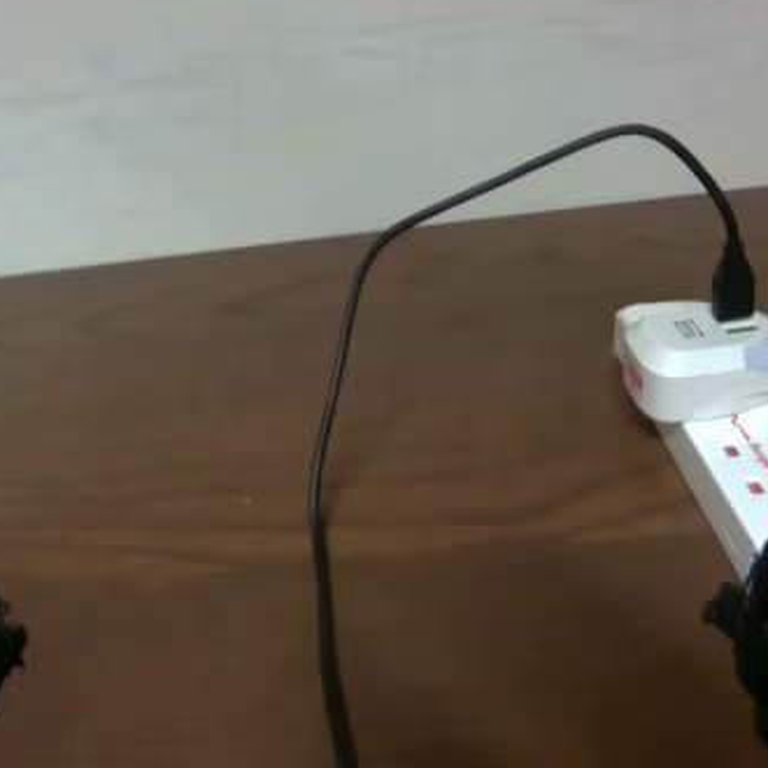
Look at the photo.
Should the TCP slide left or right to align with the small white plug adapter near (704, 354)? right
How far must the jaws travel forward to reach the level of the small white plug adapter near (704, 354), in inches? ~8 inches
